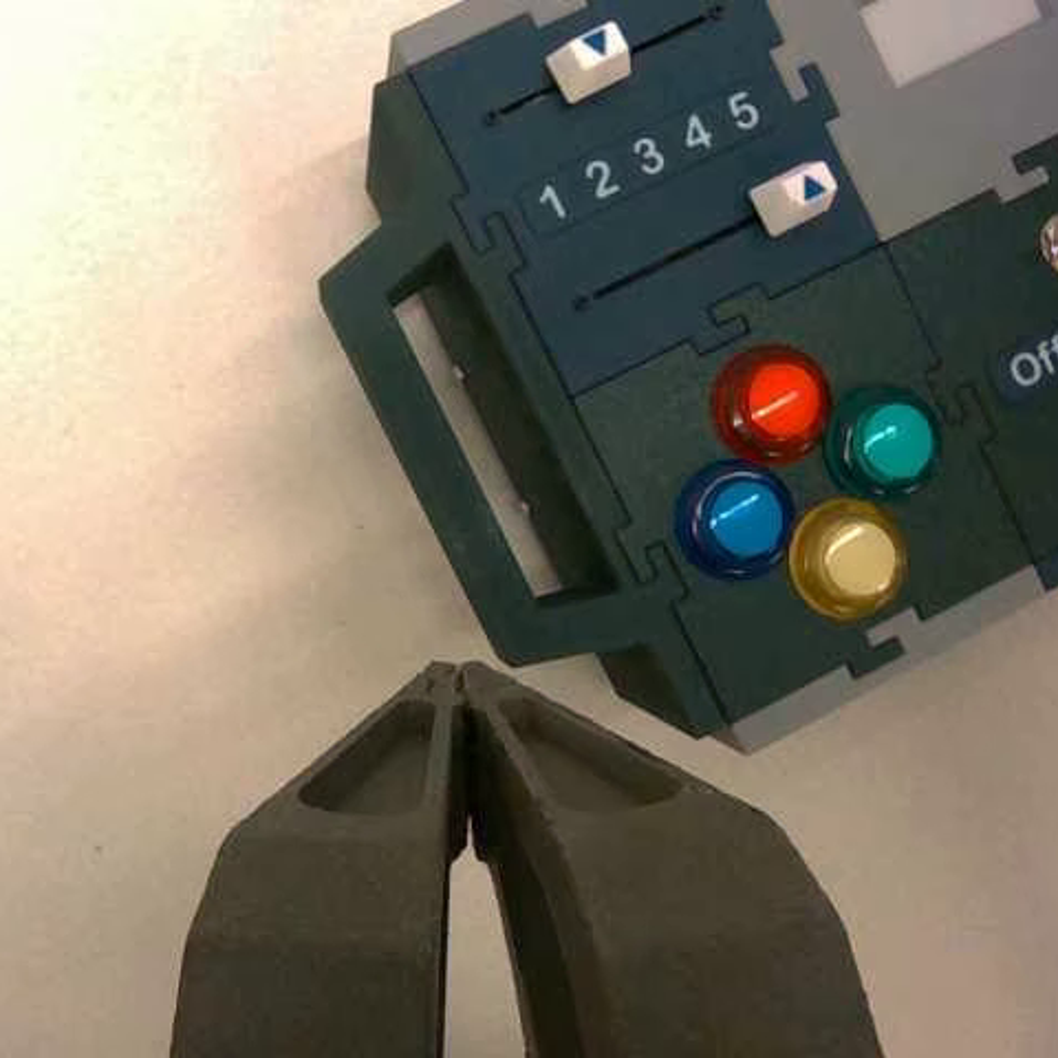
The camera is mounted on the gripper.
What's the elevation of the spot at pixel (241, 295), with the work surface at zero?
~0 mm
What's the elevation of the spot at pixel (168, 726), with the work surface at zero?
~0 mm
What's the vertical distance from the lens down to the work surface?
~341 mm
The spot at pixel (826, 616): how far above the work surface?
~87 mm
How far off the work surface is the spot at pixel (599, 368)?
~87 mm
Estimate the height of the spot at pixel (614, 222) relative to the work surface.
~87 mm
